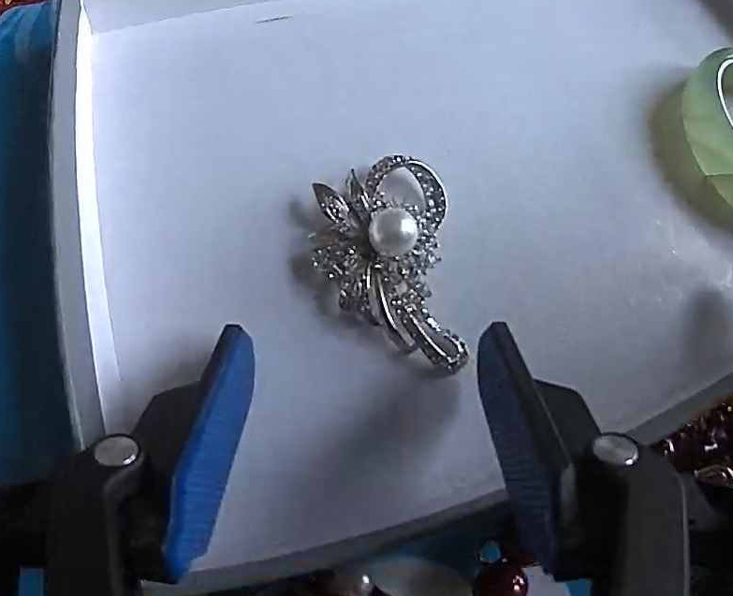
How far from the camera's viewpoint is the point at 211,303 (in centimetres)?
13.5

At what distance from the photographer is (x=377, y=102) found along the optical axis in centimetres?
16.2

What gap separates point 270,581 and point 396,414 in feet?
0.16

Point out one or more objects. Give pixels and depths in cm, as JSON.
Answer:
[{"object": "white tray", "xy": [70, 187], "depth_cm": 12.4}, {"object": "brooch", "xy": [388, 257], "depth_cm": 14.1}]

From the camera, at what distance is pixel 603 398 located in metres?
0.14

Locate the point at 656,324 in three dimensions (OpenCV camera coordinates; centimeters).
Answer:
(8.0, 1.0, 14.7)

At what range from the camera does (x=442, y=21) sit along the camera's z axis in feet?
0.58

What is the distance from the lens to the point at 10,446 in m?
0.12

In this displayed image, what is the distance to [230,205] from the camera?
0.14 m

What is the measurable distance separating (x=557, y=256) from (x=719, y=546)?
0.10 metres

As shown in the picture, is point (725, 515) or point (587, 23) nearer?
point (725, 515)

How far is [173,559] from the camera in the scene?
0.07 m

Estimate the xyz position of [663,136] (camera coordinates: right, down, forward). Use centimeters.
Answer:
(10.2, -5.2, 17.3)

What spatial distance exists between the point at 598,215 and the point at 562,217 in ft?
0.04

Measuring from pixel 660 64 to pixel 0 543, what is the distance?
23.9 centimetres

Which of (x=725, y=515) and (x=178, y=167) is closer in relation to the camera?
(x=725, y=515)

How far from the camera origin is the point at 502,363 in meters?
0.11

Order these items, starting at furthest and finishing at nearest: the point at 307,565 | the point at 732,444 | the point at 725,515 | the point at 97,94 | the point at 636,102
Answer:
the point at 636,102 → the point at 97,94 → the point at 732,444 → the point at 307,565 → the point at 725,515
